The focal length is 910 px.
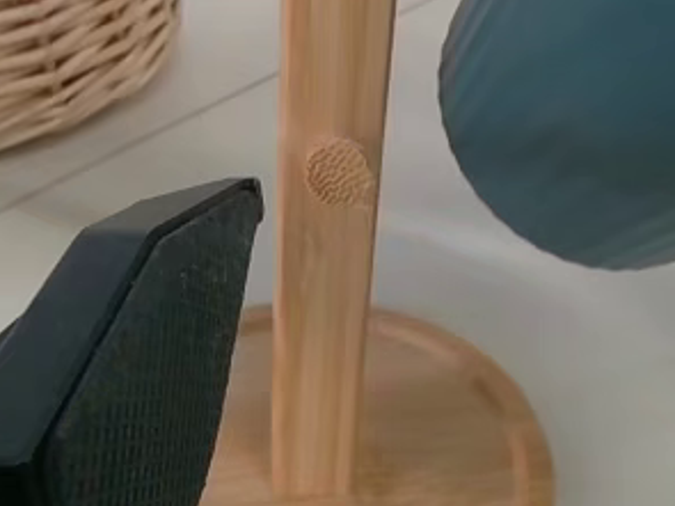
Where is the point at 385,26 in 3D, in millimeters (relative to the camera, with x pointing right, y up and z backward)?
(8, 41, -161)

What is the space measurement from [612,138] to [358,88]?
0.060 metres

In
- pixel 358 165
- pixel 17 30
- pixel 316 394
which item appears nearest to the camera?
pixel 358 165

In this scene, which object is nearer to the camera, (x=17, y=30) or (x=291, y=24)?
(x=291, y=24)

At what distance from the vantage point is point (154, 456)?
78 mm

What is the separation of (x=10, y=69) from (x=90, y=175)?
0.156 feet

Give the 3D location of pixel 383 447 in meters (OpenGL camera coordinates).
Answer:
(0.013, -0.051, -0.250)

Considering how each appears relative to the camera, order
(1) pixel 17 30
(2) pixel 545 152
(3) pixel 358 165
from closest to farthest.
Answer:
(2) pixel 545 152 < (3) pixel 358 165 < (1) pixel 17 30

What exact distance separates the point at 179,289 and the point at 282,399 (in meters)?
0.141

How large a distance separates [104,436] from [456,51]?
11.5cm

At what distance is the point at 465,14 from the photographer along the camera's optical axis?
161 millimetres

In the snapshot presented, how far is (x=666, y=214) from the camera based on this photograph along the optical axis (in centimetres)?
13.2

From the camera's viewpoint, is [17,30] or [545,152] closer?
[545,152]

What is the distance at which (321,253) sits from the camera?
0.626 ft

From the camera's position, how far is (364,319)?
205 millimetres

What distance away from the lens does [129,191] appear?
1.159 feet

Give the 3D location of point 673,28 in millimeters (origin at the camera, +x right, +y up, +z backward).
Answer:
(37, 25, -95)

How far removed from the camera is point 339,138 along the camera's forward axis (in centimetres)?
17.4

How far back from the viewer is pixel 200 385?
0.291 ft

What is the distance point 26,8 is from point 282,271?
0.624 feet

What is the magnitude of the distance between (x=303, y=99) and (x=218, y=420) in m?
0.088

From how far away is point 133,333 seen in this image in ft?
0.240

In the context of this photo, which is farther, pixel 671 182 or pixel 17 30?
pixel 17 30
